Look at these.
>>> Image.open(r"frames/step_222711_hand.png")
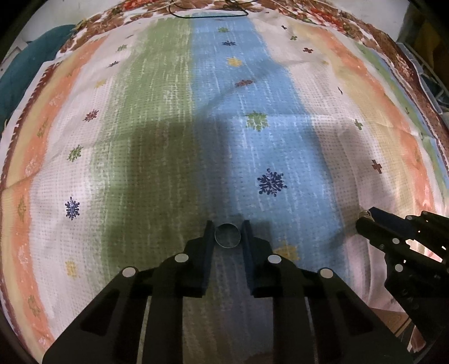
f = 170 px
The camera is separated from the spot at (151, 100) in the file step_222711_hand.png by 153 mm.
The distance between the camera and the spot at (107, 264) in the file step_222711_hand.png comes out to 100 mm.
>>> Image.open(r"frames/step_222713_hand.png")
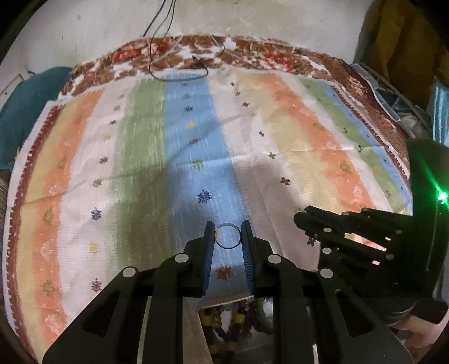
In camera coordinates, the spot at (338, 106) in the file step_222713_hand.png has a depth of 517 mm.
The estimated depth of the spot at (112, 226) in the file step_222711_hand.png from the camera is 111 mm.
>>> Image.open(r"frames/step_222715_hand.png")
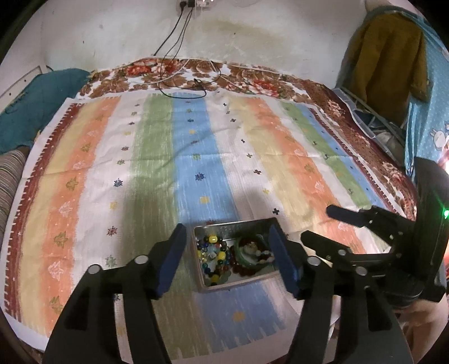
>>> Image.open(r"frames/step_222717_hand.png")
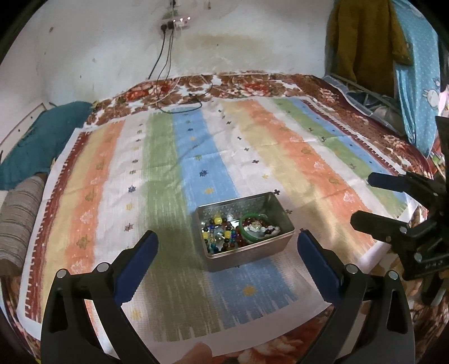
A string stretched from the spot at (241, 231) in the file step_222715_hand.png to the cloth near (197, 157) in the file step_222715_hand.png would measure 216 mm.
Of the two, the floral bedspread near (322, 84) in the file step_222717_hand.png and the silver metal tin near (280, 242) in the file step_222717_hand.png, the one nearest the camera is the silver metal tin.
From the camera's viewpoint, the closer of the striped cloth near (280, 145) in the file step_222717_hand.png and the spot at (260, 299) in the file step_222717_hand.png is the spot at (260, 299) in the file step_222717_hand.png.
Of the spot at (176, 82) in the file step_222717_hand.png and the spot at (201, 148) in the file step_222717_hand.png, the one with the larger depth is the spot at (176, 82) in the file step_222717_hand.png.
